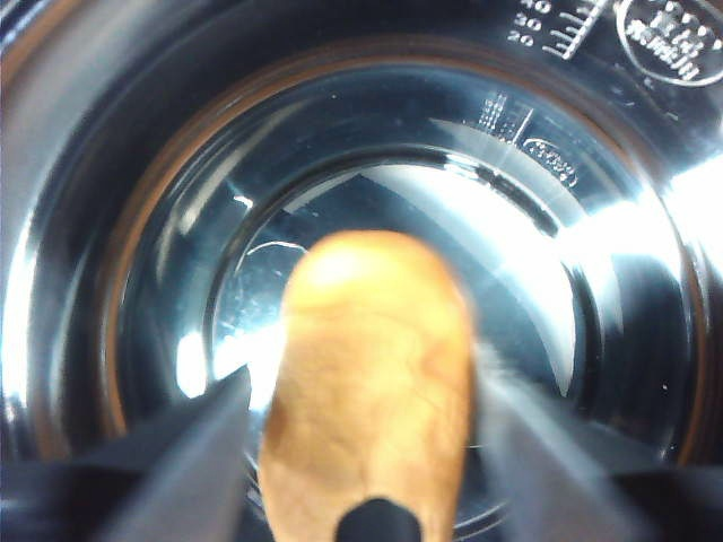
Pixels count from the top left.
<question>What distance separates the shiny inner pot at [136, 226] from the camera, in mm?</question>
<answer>Somewhere near 166 millimetres.</answer>
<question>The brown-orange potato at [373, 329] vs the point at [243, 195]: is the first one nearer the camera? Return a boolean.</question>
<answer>true</answer>
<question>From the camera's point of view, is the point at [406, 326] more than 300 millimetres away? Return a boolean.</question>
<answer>false</answer>
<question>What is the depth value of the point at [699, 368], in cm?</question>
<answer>Roughly 15.3 centimetres.</answer>
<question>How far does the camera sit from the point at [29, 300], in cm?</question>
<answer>It's roughly 13.9 centimetres from the lens.</answer>
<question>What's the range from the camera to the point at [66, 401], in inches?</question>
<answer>I'd say 5.9 inches.</answer>
